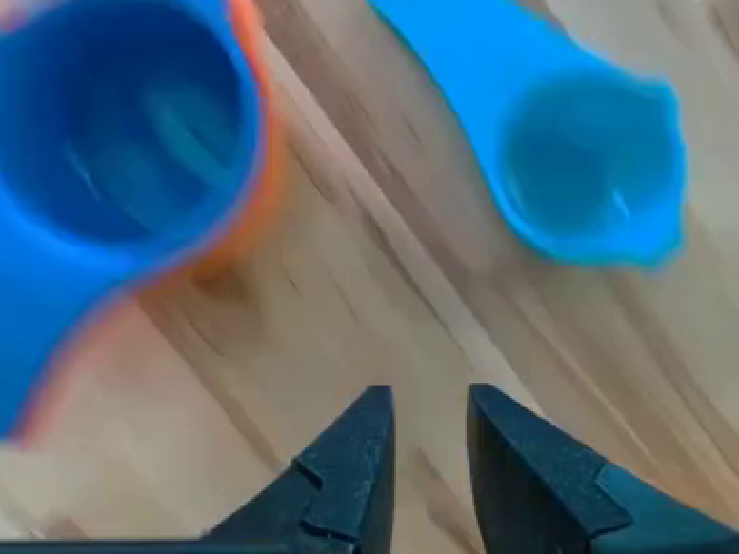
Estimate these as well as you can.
From the camera, how far is the teal-blue cup at (587, 153) in inches?

8 inches

What's the depth to point (507, 23) in inches?

8 inches

Depth to point (444, 547), please. (Unit: inches)

9 inches

